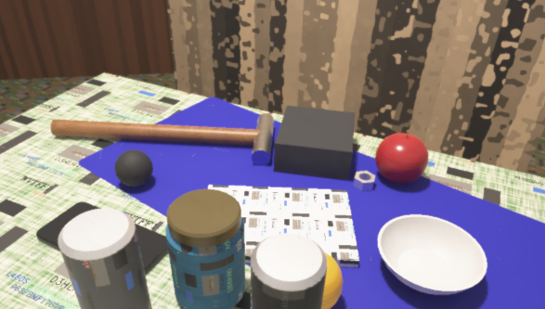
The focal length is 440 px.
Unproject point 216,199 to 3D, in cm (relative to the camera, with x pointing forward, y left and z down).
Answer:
(39.4, 5.0, 4.1)

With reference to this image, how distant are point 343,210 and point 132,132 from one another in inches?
13.21

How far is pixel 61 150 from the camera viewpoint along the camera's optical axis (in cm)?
64.5

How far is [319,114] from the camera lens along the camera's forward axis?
2.165 ft

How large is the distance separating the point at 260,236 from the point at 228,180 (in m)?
0.127

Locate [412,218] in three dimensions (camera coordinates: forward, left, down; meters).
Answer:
(0.494, -0.158, 0.072)

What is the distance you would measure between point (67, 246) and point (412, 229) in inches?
14.05

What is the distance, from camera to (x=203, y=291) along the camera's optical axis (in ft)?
1.274

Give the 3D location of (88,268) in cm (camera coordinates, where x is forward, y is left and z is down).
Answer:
(30.2, 12.7, 7.9)

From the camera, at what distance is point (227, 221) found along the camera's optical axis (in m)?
0.370

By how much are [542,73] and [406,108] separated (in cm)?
24.4

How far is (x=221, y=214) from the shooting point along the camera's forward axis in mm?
377

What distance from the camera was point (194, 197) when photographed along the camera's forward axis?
39.6 centimetres

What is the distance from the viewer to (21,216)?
524 millimetres

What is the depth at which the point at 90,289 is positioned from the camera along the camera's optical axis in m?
0.315

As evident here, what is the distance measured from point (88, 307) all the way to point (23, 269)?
175 mm

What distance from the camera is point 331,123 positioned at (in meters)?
0.637
